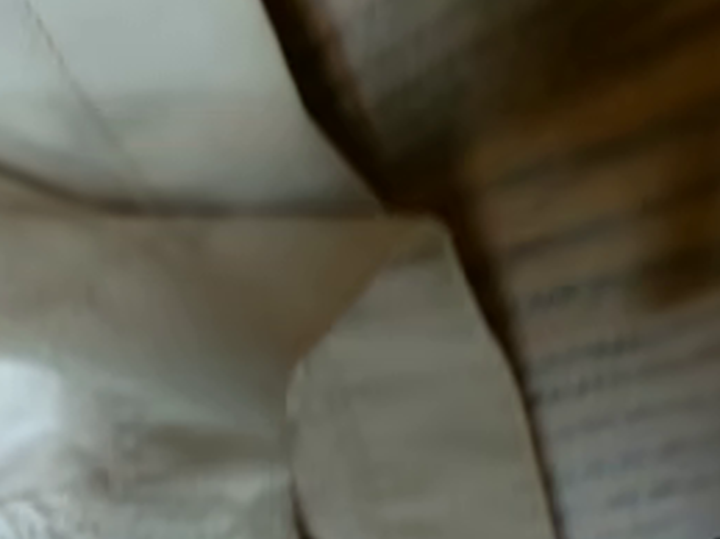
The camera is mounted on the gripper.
Query: What's the distance from my viewpoint to the spot at pixel <279, 51> in inches? Number only.
Result: 4.8
Query: What distance separates the spot at pixel <304, 184> from the camera in inches? Number only.
Result: 5.0
Query: the depth at the spot at pixel <282, 326> in inches? Number only.
Result: 5.3
Query: camera to the spot at pixel <20, 387> distance pls
Report lengths in inches. Number only.
Result: 5.4
Query: How far from the camera would you say the spot at pixel <571, 229> is in inches? Number only.
Result: 4.9
